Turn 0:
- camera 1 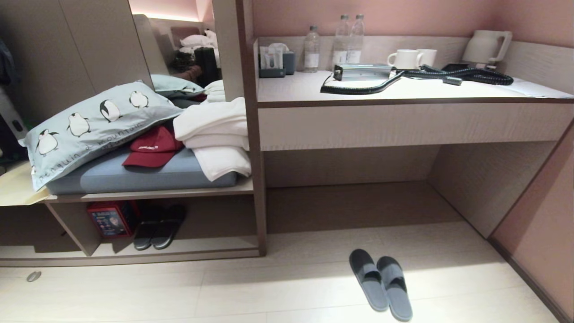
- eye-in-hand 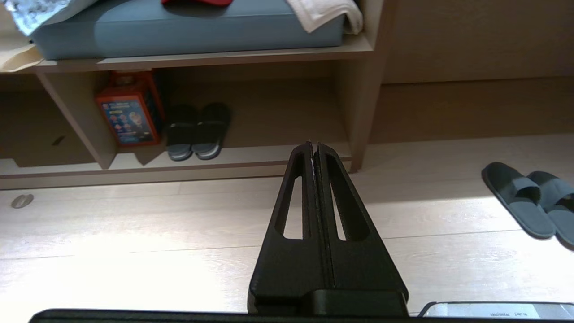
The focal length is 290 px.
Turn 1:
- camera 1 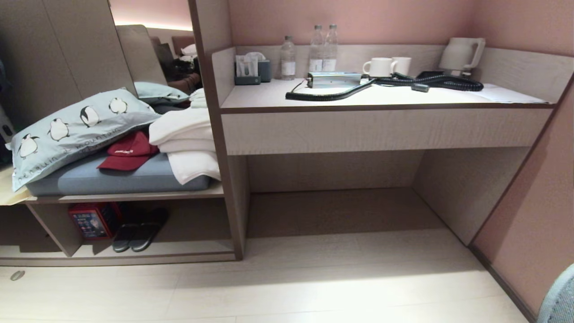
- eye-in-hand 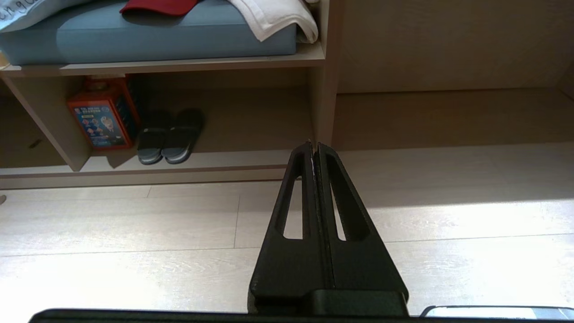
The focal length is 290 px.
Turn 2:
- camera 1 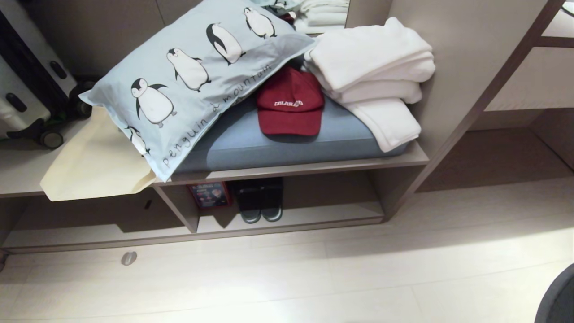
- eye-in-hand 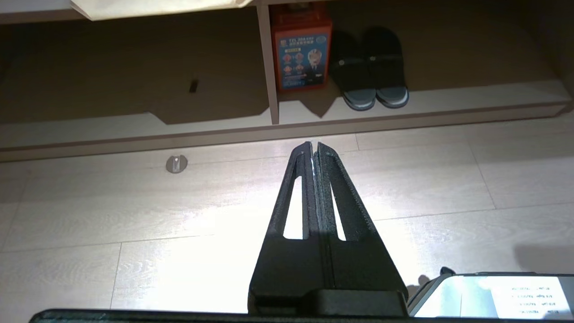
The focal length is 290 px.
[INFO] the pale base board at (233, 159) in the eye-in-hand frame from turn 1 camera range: 97.8 centimetres
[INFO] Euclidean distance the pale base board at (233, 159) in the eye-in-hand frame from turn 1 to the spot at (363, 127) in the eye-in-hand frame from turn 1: 55.4 centimetres
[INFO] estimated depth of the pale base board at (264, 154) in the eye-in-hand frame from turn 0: 95.5 centimetres
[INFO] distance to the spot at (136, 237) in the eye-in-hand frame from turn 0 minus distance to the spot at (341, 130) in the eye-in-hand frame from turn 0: -18.6 centimetres
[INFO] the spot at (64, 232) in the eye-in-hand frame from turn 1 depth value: 87.4 centimetres
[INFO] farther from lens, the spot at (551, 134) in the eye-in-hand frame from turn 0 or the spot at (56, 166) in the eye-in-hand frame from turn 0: the spot at (551, 134) in the eye-in-hand frame from turn 0
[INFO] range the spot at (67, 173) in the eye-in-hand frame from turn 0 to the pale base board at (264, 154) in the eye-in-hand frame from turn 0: 63.1 centimetres
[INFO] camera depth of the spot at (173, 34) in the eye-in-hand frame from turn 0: 65.6 centimetres
